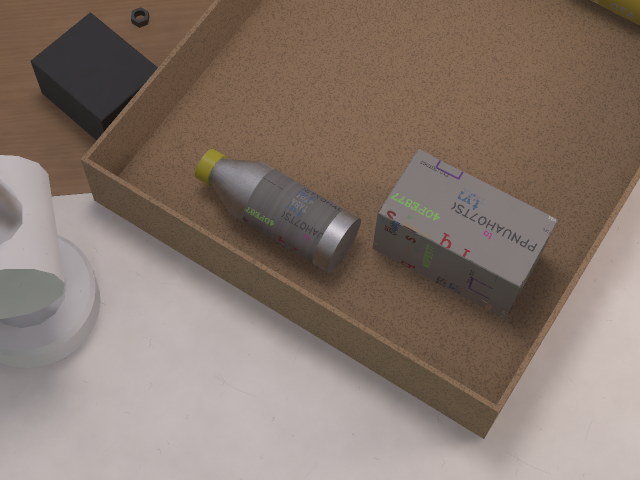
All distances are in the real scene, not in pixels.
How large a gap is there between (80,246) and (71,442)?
176mm

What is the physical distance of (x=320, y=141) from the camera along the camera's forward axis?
3.520 feet

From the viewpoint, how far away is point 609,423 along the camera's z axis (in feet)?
3.175

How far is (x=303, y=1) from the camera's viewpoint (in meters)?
1.139

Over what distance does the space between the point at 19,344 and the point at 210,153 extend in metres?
0.229

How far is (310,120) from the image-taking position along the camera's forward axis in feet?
3.550

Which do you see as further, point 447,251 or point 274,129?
point 274,129

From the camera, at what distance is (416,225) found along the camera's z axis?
37.76 inches

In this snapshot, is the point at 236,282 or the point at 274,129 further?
the point at 274,129

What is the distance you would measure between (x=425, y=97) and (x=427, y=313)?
0.713 ft

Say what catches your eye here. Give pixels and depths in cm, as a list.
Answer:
- bottle [281,208]: 98.5 cm
- box [91,74]: 103.5 cm

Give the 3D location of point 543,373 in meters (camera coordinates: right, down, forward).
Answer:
(0.188, 0.112, 0.985)

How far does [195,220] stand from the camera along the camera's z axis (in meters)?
1.036

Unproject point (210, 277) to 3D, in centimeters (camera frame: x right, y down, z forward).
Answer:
(-9.5, 3.3, 101.6)

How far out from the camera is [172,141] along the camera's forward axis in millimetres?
1069

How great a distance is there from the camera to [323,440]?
3.138ft

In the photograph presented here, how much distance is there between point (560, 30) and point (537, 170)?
158 millimetres
